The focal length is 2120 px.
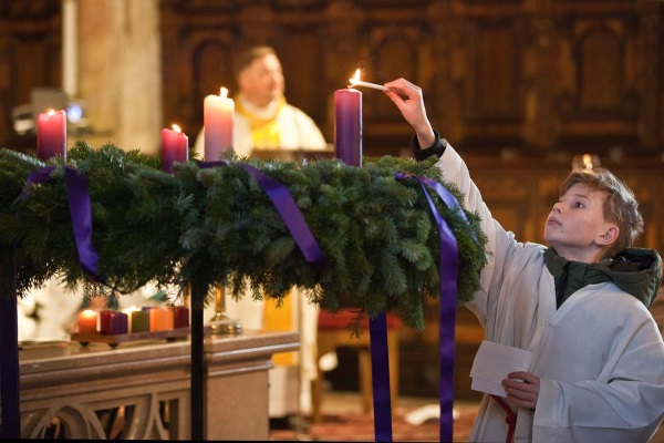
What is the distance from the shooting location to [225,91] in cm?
448

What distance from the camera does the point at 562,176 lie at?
44.7 ft

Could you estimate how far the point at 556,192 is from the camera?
13683 mm

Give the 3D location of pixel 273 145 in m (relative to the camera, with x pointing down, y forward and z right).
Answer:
(-0.44, 12.29, -0.34)

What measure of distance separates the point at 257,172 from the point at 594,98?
429 inches

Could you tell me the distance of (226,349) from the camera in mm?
6711

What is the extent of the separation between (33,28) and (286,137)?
4.78 meters

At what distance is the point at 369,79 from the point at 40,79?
2.76 meters

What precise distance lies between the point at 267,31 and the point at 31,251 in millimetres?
11579

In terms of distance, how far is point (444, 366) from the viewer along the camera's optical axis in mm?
3933

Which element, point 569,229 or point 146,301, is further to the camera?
point 146,301

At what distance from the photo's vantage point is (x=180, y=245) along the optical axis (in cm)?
380

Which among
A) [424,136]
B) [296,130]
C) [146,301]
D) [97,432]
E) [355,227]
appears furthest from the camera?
[296,130]

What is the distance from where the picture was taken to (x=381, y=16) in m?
15.0

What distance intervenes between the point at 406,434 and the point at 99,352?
557 cm

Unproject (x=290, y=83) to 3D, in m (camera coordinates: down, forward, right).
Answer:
(-1.01, 15.53, -0.30)

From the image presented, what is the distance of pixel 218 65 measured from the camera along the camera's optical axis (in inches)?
620

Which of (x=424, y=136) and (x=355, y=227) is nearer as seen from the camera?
(x=355, y=227)

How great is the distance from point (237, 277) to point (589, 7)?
10.9m

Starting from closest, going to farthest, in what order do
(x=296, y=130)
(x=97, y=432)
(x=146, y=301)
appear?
(x=97, y=432) → (x=146, y=301) → (x=296, y=130)

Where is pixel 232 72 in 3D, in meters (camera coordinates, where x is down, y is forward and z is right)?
(-1.10, 15.73, -0.74)

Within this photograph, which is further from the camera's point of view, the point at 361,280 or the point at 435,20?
the point at 435,20

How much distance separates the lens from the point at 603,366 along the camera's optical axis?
5.22 metres
